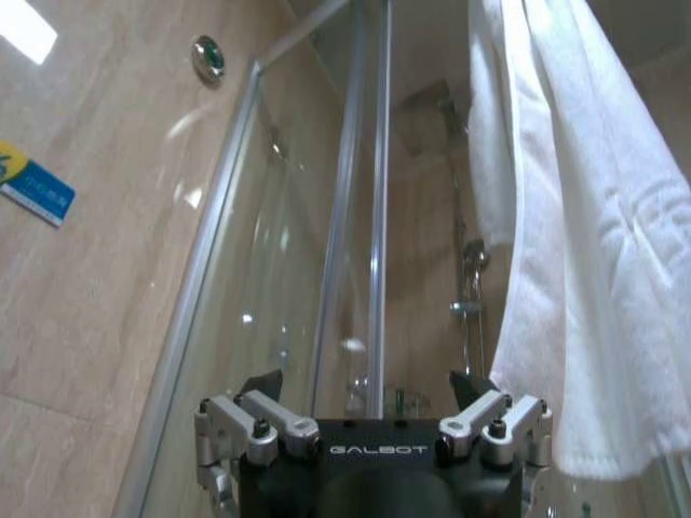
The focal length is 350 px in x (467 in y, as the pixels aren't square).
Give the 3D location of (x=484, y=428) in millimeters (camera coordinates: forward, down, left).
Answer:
(126, 44, -49)

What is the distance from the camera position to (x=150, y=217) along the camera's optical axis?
0.725 meters

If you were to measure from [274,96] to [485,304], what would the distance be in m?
0.861

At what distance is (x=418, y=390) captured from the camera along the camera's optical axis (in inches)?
50.52

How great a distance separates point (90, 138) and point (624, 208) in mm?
845

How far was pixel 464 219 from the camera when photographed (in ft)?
4.618

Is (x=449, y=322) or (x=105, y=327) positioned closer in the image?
(x=105, y=327)

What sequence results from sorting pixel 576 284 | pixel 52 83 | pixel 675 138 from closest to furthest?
pixel 576 284
pixel 52 83
pixel 675 138

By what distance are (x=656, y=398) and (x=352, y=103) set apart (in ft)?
1.875

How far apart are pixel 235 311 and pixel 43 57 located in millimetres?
477

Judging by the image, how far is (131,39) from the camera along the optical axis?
75.1 centimetres

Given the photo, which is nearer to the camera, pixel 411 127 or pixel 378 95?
pixel 378 95

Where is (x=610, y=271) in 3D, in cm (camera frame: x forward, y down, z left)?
(38.7, 0.3, -28.8)

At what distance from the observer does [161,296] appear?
0.720 metres

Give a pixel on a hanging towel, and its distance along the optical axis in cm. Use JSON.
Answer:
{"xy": [571, 239], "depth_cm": 43.3}

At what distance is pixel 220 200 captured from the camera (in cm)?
84.6

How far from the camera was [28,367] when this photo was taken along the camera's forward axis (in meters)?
0.531

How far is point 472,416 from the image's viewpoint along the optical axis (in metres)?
0.134
